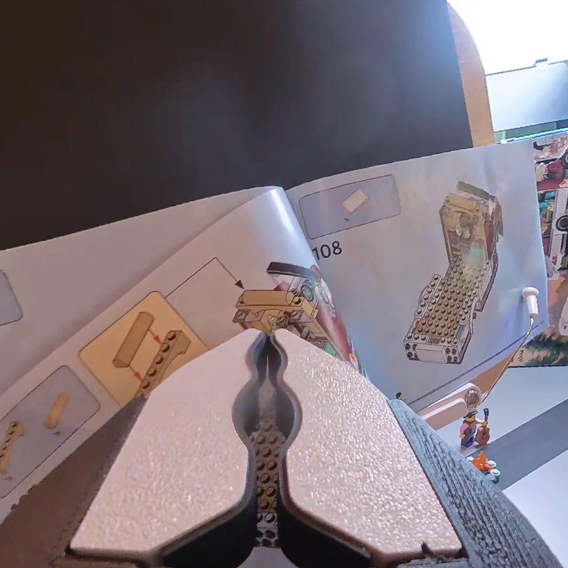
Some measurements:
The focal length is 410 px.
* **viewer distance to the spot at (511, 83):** 54.3 cm
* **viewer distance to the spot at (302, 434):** 8.1 cm
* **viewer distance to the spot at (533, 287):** 28.2 cm
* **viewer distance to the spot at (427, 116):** 24.8 cm
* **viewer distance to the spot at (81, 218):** 16.4 cm
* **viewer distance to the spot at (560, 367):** 51.8 cm
